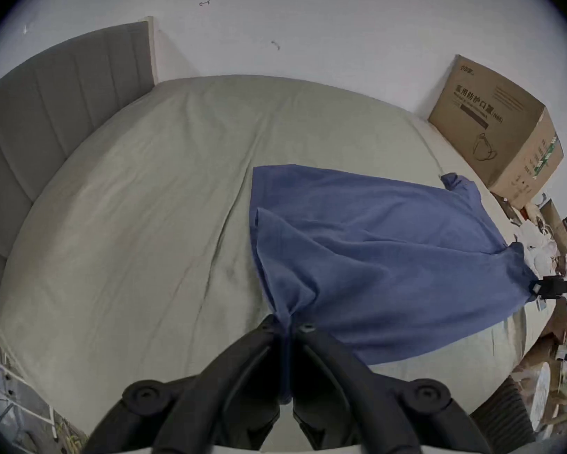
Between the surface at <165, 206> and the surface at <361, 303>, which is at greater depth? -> The surface at <165, 206>
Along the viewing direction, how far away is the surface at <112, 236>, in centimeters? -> 20.4 centimetres
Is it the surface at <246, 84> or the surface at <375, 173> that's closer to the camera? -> The surface at <375, 173>
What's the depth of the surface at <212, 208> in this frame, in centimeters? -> 25.0 centimetres
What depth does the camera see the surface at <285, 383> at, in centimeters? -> 8.2 centimetres
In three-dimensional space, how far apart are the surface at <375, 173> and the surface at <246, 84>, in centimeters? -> 59.6 centimetres
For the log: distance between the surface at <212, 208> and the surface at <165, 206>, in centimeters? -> 7.1 centimetres
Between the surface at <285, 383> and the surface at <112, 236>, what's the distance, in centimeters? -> 27.4 centimetres
